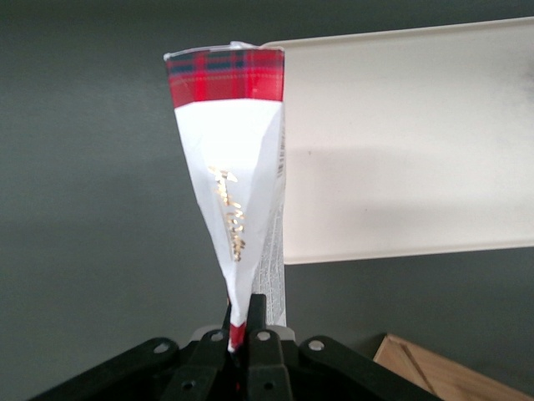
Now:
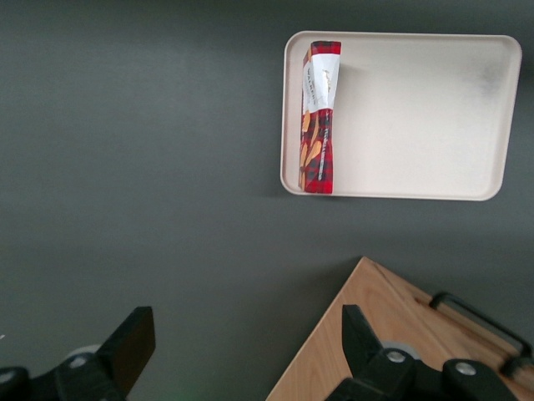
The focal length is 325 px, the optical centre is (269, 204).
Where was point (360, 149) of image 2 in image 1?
[367, 193]
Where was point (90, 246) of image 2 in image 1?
[21, 357]
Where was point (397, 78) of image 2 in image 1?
[407, 92]
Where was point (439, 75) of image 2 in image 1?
[464, 80]
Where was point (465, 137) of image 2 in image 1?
[511, 160]
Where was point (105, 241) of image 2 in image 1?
[40, 348]
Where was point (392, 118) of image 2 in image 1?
[406, 146]
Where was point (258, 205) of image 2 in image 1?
hidden
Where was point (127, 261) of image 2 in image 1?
[73, 370]
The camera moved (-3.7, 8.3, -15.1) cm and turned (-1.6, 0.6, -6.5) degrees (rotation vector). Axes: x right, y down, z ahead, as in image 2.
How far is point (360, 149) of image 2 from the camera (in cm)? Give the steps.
Match in image 1: (367, 193)
Lens distortion: small
With the camera's turn undone = (367, 193) rotated by (1.6, -0.6, 6.5) degrees = (365, 195)
Shift in y = 195 - 149 = 46 px
Pixels from centre = 195 - 204 = -9 px
Depth = (focal length * move down - pixels from centre * move ahead) / shift = (325 * 8.3 - (-9) * (-15.1)) / 46 = (2697.5 - 135.9) / 46 = 2561.6 / 46 = 55.7 cm
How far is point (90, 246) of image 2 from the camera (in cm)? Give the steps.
Match in image 1: (21, 357)
Lens distortion: small
With the camera's turn undone = (21, 357) rotated by (1.6, -0.6, 6.5) degrees = (3, 318)
Shift in x = 3 - 90 = -87 px
Pixels from centre = 3 - 269 = -266 px
Depth = (focal length * move right - pixels from centre * move ahead) / shift = (325 * (-3.7) - (-266) * (-15.1)) / (-87) = (-1202.5 - 4016.6) / (-87) = -5219.1 / (-87) = 60.0 cm
